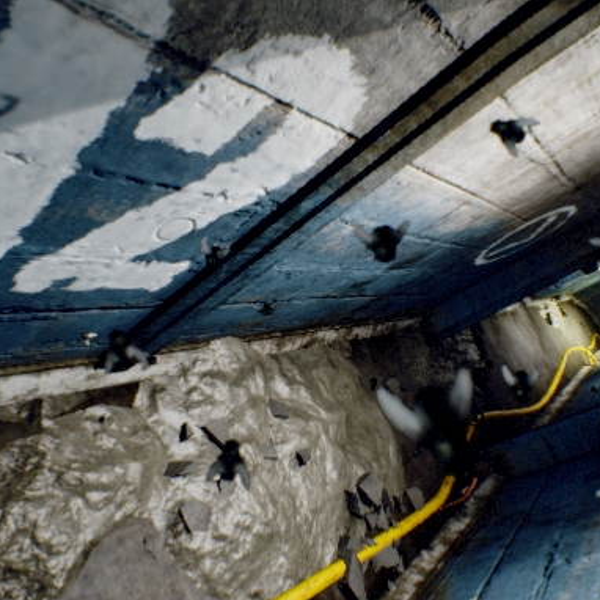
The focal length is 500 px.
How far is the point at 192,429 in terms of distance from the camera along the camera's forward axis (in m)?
2.35

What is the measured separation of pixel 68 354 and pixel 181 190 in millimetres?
1044

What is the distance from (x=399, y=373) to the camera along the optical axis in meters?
4.40

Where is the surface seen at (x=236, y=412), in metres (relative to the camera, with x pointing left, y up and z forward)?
(0.33, -0.58, 2.64)

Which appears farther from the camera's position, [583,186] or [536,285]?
[536,285]

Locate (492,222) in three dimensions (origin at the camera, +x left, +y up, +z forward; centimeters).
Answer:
(-109, 44, 281)

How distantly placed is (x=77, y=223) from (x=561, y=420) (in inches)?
172

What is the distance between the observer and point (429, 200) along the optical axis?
6.76 ft

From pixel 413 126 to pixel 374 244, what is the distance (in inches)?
45.4

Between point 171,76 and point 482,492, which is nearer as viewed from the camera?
point 171,76

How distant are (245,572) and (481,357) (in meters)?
3.93

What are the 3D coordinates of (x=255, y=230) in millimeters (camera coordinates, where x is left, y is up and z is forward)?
(141, 224, 1608)

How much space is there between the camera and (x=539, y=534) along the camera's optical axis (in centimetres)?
292

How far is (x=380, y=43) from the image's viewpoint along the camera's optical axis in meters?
1.06

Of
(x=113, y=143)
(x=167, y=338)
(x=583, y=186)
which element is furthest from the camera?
(x=583, y=186)

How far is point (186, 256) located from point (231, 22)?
2.82ft

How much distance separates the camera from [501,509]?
3.73m

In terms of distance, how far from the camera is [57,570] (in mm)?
1758

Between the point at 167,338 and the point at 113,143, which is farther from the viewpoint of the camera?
the point at 167,338

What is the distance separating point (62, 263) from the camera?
4.40ft

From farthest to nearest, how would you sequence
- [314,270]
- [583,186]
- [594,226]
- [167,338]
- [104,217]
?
1. [594,226]
2. [583,186]
3. [314,270]
4. [167,338]
5. [104,217]

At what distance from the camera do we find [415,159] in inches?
61.3

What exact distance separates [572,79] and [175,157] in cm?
128
